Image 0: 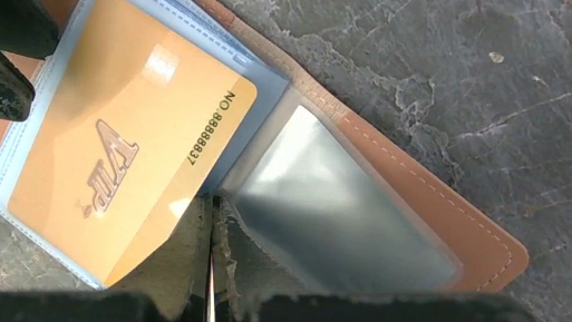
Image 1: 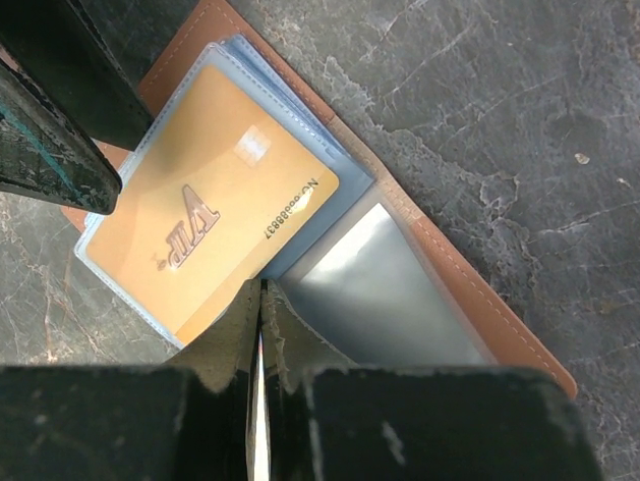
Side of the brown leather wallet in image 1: left.
